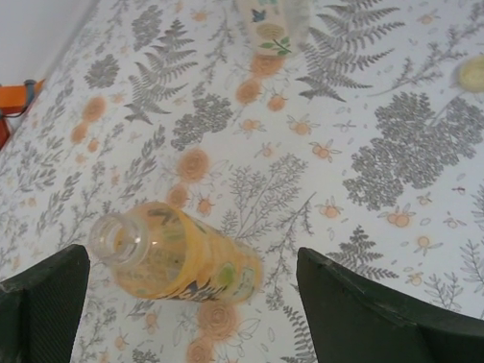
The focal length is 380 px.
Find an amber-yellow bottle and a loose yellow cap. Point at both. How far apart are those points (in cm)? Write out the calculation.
Amber-yellow bottle: at (177, 255), depth ≈ 22.6 cm
Loose yellow cap: at (477, 71), depth ≈ 33.5 cm
Offset in the image plane ≈ 30.7 cm
Depth offset = 33.5 - 22.6 = 10.9 cm
Total distance = sqrt(offset in the image plane^2 + depth offset^2) = sqrt(30.7^2 + 10.9^2) = 32.6 cm
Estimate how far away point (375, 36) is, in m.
0.385
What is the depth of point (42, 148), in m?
0.570
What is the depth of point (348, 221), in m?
0.351
